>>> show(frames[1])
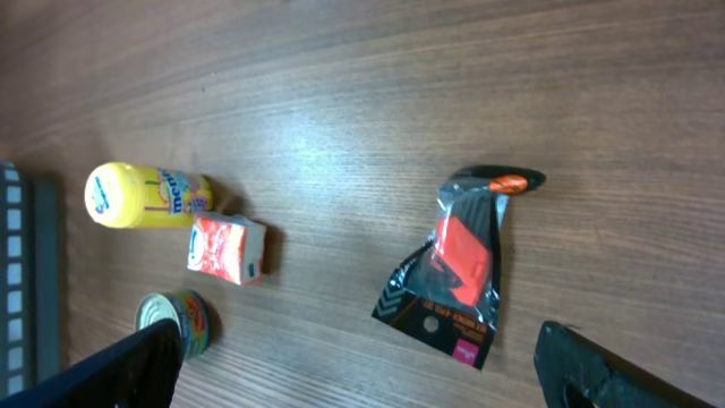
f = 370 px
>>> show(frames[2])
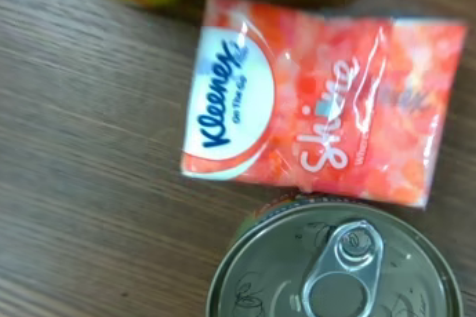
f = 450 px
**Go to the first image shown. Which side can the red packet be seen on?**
left

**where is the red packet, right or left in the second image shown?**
right

